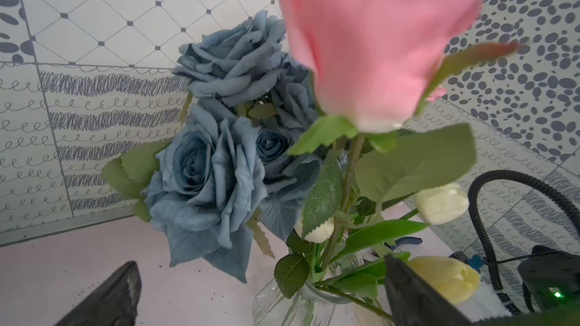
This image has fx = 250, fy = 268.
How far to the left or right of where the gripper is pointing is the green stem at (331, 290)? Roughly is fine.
7 centimeters right
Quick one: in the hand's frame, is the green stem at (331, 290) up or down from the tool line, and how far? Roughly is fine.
17 centimeters down
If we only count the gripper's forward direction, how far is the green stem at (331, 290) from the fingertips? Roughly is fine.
10 centimeters
